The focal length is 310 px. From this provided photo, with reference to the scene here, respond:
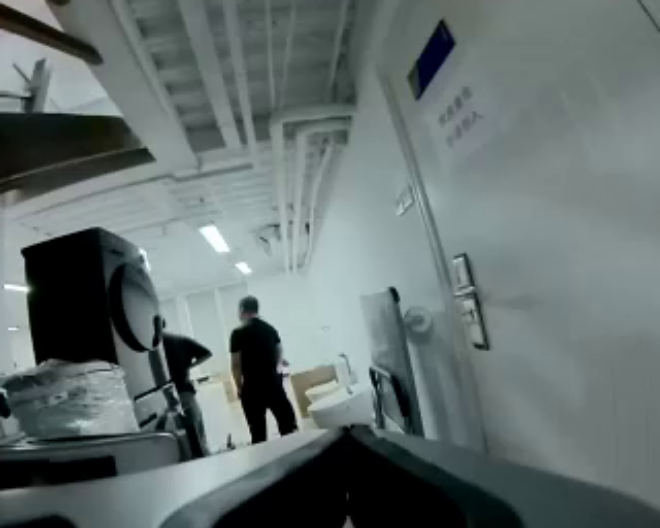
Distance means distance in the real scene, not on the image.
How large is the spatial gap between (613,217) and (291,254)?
4017 mm

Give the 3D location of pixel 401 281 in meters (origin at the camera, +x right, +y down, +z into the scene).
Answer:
(0.382, 0.094, 1.639)

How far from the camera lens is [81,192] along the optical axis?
1999 millimetres

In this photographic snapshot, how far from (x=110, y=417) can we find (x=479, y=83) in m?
1.397

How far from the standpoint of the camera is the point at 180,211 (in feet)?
10.482

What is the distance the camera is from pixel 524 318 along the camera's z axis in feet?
2.428

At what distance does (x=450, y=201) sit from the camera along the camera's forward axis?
98.9cm

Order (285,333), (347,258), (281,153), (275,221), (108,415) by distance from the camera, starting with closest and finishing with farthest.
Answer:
(108,415) < (281,153) < (347,258) < (275,221) < (285,333)

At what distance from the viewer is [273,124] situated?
1761mm

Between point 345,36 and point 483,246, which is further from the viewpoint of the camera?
point 345,36

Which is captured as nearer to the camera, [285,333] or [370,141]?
[370,141]

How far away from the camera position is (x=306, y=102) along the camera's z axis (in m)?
1.954

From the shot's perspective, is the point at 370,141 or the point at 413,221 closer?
the point at 413,221

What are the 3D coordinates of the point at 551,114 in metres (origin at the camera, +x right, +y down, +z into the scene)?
(0.467, -0.325, 0.537)

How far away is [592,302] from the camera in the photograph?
52.6cm

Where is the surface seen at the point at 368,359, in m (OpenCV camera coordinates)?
(0.358, 0.916, 2.870)

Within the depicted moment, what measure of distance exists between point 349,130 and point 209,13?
42.83 inches

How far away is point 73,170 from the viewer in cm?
184.0

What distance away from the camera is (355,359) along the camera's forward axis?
10.975 feet

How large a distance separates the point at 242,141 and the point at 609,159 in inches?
80.63

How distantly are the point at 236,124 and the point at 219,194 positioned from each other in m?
1.385

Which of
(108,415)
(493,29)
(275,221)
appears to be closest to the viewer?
(493,29)

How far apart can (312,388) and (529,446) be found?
3.098m
